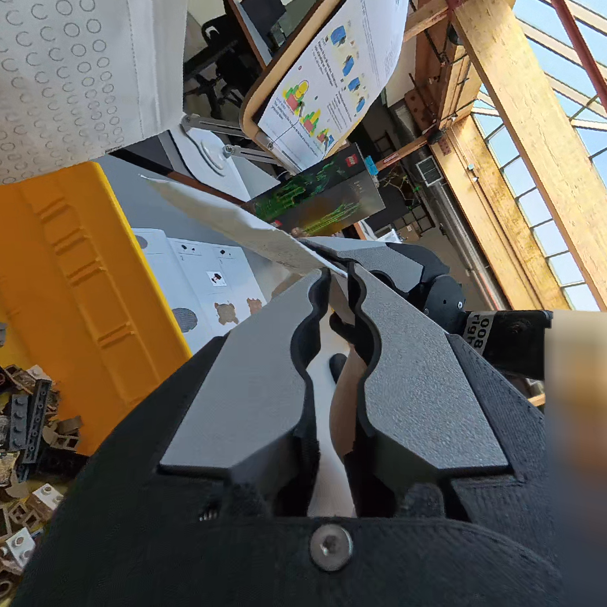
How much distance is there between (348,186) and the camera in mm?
695

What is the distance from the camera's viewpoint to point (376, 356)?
0.286 feet

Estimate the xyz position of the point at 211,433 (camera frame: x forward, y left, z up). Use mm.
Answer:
(73, 17, -26)

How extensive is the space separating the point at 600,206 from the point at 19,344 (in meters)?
5.402

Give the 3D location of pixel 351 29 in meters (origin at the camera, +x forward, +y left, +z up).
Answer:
(0.522, -0.078, 0.411)

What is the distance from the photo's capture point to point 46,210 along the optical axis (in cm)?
25.3

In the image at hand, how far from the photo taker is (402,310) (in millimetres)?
102

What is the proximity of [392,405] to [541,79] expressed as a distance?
5.518m

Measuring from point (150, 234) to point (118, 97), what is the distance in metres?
0.232

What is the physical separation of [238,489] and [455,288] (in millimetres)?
252

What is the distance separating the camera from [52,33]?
15.7cm

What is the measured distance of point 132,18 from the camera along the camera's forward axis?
16.8 centimetres

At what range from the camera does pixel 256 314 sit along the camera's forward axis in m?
0.106

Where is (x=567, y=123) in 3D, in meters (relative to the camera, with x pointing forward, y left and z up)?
(3.897, -3.209, 2.171)

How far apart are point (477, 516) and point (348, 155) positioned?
2.283 feet

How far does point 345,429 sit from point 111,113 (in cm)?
37.8

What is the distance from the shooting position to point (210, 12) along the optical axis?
4.398 metres

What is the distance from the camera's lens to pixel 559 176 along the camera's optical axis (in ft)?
13.080
